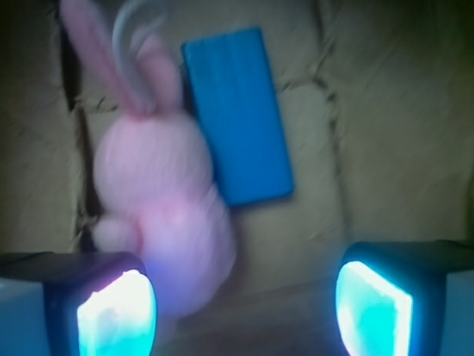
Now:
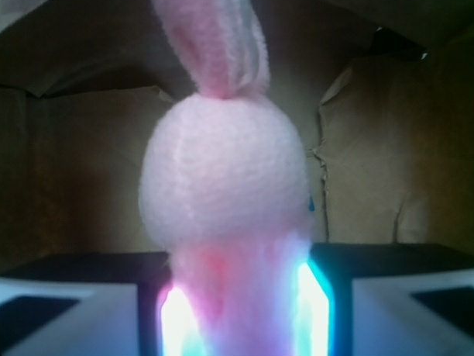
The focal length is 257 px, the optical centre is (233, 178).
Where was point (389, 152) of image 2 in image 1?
[446, 71]
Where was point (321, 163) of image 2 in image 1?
[325, 93]
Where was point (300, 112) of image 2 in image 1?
[284, 7]
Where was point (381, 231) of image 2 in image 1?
[445, 213]
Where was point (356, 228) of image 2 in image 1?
[400, 209]
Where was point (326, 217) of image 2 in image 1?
[343, 191]
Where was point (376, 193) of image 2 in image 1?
[430, 145]
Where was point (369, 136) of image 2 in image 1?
[409, 44]
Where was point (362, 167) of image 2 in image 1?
[402, 99]
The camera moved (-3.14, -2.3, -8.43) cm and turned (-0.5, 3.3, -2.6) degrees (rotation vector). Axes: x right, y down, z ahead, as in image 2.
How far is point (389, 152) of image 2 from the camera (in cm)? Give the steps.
Same point in image 1: (446, 71)
Lens distortion: too large to triangulate
Depth by eye ≈ 18.9 cm
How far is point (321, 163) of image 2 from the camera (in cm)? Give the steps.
Same point in image 1: (325, 93)
Lens distortion: small
With the camera's turn undone = (325, 93) rotated by (0.5, -3.3, 2.6) degrees = (313, 96)
Disparity in y = 96 − 163 = -67 px
Pixels from centre = 96 − 178 = -82 px
Depth = (focal length × move down − pixels from centre × move ahead) / disparity = (257 × (-2.3) − (-82) × (-8.43)) / (-67) = (-591.1 − 691.26) / (-67) = -1282.36 / (-67) = 19.1 cm
